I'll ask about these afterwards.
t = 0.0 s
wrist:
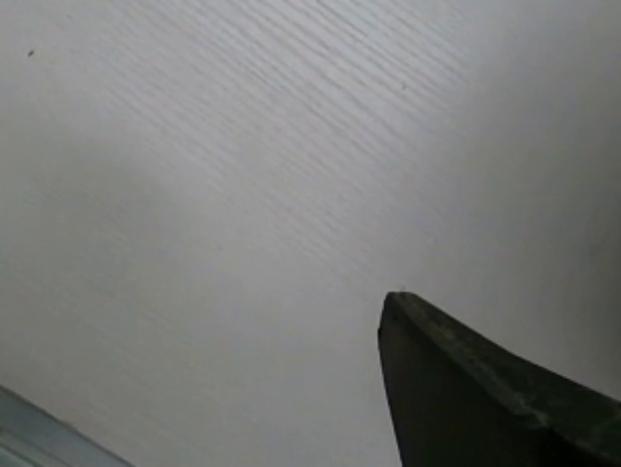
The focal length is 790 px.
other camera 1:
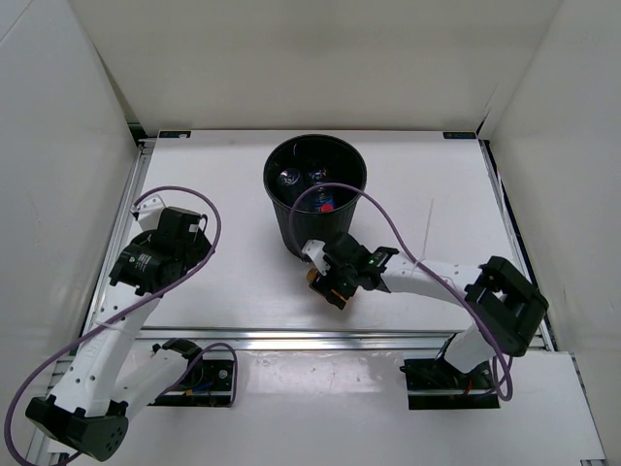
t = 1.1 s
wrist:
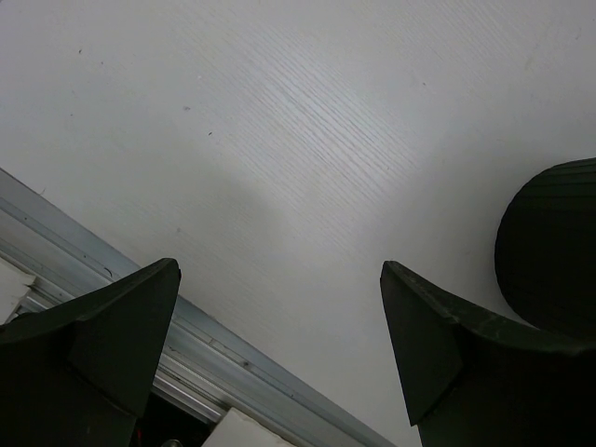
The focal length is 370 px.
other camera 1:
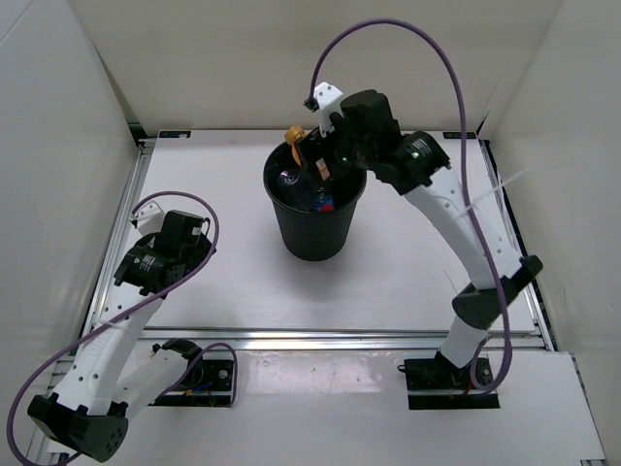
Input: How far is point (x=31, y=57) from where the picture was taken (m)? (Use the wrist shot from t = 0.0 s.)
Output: 0.321 m
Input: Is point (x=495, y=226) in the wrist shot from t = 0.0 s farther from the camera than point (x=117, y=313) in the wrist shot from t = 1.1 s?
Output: yes
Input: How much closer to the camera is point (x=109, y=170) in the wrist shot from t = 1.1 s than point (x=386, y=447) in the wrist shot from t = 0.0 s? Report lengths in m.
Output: 0.077 m
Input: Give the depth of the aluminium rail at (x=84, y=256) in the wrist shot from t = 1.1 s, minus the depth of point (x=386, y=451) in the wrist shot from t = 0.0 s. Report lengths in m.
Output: -0.067 m
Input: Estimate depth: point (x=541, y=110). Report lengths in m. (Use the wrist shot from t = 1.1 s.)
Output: 0.360 m
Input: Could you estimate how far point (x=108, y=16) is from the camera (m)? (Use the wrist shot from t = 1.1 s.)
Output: 0.290 m
